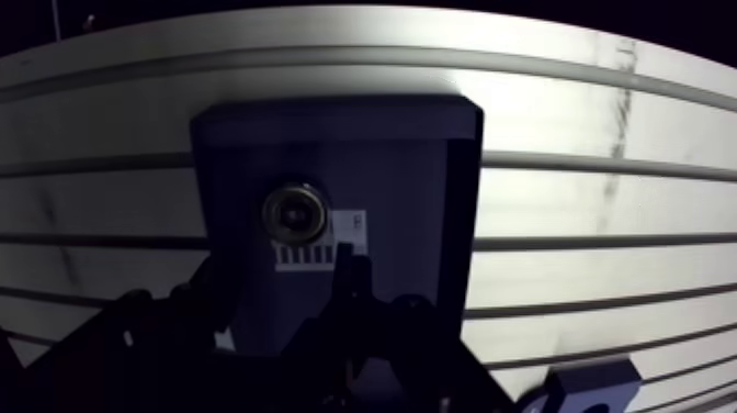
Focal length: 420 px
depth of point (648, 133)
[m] It's 0.200 meters away.
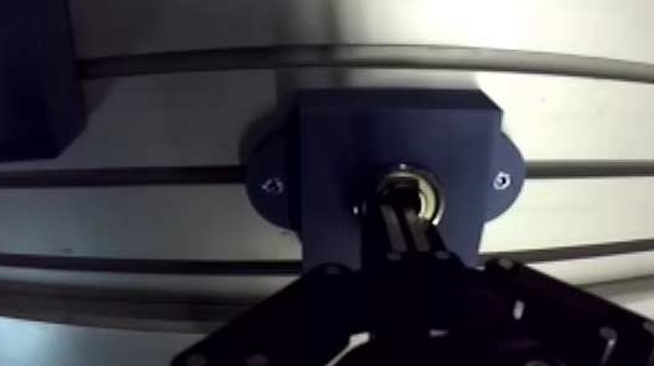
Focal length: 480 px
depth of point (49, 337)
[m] It's 0.231 meters away.
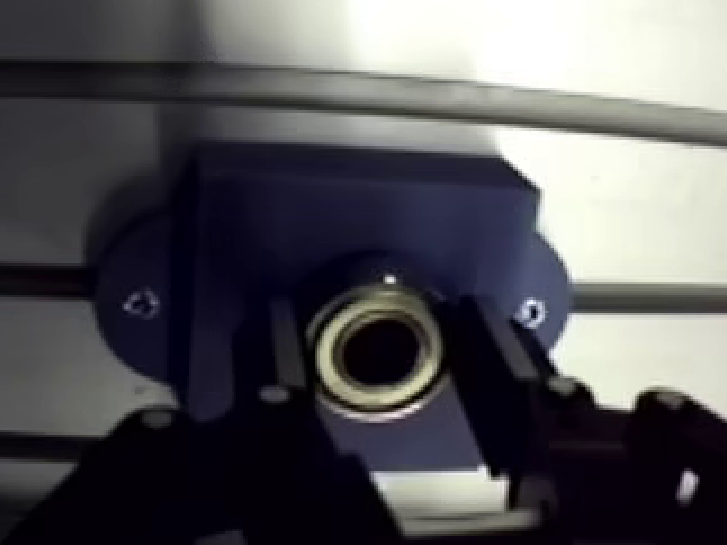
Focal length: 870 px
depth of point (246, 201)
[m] It's 0.173 meters away.
